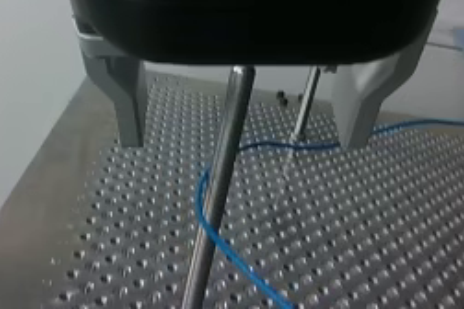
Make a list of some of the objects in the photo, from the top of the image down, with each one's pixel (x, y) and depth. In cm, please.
- metal rod: [313, 76], 59.1 cm
- metal rod: [242, 78], 25.6 cm

